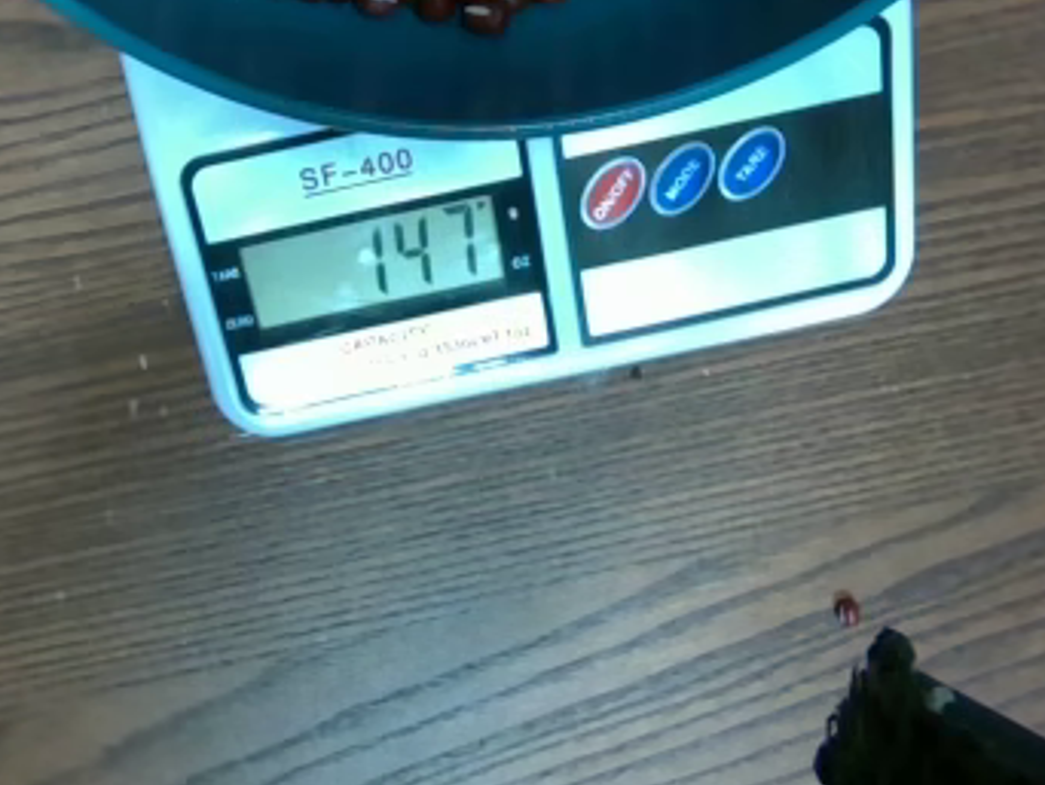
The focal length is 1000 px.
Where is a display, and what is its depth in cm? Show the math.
Pixel: (420, 251)
Edge pixels: (250, 286), (495, 236)
Apparent size = √((495 − 250)² + (286 − 236)²) = 250 px
Actual size ≈ 5.2 cm
Distance from the camera = focal length × actual size ÷ apparent size = 1000 × 5.2 ÷ 250 = 20.8 cm
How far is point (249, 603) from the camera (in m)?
0.240
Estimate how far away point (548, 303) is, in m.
0.210
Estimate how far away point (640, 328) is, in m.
0.214
